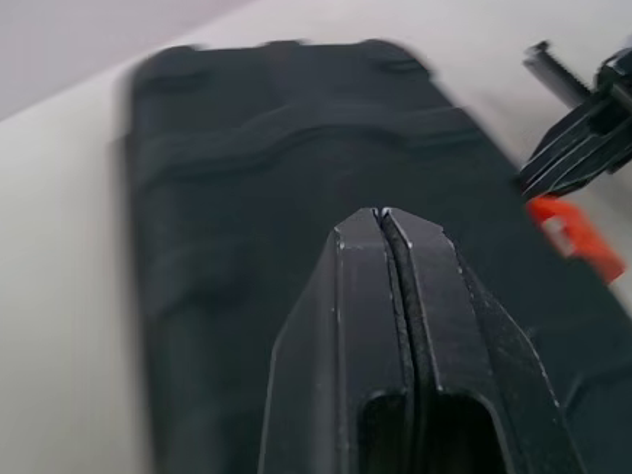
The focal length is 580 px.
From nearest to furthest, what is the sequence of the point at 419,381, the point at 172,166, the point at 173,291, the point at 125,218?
the point at 419,381 < the point at 173,291 < the point at 172,166 < the point at 125,218

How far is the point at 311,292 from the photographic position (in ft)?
0.23

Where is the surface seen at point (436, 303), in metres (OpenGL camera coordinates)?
(0.014, -0.008, -0.067)

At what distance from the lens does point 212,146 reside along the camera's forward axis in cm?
21.5

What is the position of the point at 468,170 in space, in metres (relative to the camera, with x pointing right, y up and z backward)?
(0.060, 0.026, -0.224)

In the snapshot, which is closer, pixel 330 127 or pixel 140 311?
pixel 140 311

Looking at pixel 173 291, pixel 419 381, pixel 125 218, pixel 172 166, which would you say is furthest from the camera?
pixel 125 218

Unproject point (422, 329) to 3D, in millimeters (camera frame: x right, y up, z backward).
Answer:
(12, -10, -64)

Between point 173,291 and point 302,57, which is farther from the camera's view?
point 302,57

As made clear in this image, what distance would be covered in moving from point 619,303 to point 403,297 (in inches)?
6.30

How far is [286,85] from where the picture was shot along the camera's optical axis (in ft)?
0.82

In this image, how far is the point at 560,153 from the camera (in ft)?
0.88

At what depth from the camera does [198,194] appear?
0.20 meters

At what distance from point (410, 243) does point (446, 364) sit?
20mm

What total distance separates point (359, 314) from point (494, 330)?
1.6 cm

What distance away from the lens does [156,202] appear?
198 mm

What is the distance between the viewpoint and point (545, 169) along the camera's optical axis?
267 mm

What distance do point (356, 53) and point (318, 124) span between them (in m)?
0.07

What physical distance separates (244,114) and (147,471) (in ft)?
0.43

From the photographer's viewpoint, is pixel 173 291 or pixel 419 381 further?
pixel 173 291

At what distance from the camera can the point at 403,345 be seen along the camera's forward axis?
2.45 inches

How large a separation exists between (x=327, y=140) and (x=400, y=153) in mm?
29

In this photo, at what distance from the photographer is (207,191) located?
19.9cm
